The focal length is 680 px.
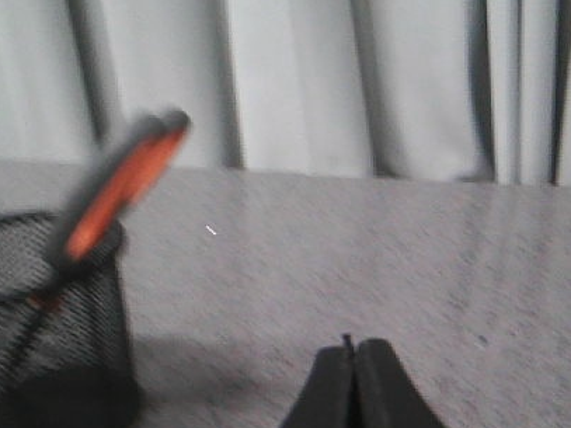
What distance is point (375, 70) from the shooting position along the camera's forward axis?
2.116 ft

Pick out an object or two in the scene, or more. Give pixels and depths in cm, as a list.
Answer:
- bucket (32, 344): 29.6 cm
- scissors (115, 188): 25.0 cm

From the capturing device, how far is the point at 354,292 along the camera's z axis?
1.481 ft

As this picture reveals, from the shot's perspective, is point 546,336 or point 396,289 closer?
point 546,336

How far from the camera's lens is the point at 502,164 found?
2.049 feet

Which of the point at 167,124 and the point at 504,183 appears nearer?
the point at 167,124

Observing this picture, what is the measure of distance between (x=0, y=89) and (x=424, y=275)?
0.508m

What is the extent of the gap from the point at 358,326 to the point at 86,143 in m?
0.421

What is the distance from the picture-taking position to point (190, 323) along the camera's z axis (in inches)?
17.03

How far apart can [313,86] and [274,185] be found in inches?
3.83

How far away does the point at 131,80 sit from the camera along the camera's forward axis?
675 mm

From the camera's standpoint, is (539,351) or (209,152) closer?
(539,351)

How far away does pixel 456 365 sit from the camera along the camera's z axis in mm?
372

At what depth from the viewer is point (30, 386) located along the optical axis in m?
0.304

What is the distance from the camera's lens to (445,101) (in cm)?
63.7

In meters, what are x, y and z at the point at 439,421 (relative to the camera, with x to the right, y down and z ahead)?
(0.019, 0.026, 0.085)

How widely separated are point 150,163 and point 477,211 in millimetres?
356

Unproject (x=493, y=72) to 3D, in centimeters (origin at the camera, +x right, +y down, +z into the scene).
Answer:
(18.5, -12.7, 59.8)
